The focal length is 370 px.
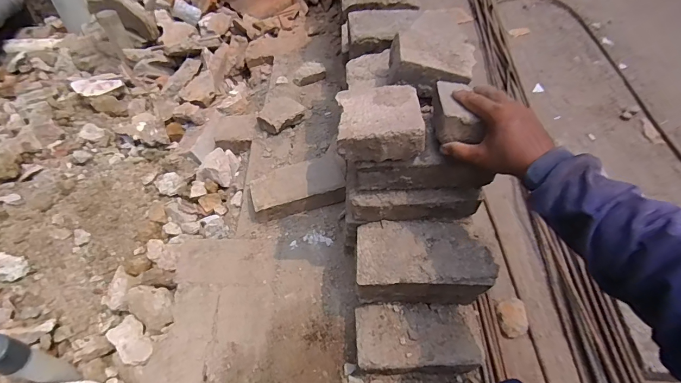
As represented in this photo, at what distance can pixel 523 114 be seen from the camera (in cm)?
44.0

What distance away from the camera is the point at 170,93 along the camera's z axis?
4.071 ft

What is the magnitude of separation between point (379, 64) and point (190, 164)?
63.3cm

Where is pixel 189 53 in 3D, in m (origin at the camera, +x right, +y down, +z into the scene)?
(-0.526, -0.479, 1.290)

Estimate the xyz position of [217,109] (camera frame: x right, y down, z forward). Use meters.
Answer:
(-0.385, -0.256, 1.160)

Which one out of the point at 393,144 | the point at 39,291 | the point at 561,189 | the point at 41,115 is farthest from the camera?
the point at 41,115

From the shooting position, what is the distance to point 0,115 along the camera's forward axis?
1366 mm

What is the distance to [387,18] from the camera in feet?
2.521

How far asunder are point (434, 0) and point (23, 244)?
1.661 m

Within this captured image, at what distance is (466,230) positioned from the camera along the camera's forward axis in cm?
60.4

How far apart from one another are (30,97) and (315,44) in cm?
102.2

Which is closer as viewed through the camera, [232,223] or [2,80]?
[232,223]

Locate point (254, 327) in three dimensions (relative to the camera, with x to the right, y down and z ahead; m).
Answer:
(-0.162, 0.257, 0.699)

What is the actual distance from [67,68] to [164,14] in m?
0.502

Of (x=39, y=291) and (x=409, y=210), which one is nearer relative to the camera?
(x=409, y=210)

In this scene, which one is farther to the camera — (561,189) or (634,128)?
(634,128)

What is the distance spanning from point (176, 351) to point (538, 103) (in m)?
1.153

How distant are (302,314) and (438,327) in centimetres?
25.5

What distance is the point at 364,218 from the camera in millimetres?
623

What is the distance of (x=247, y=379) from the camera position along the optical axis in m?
0.647

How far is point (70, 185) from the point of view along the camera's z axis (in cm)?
101.0

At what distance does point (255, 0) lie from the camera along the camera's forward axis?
1.453m

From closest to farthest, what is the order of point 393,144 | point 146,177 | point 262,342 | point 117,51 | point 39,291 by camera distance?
point 393,144
point 262,342
point 39,291
point 146,177
point 117,51
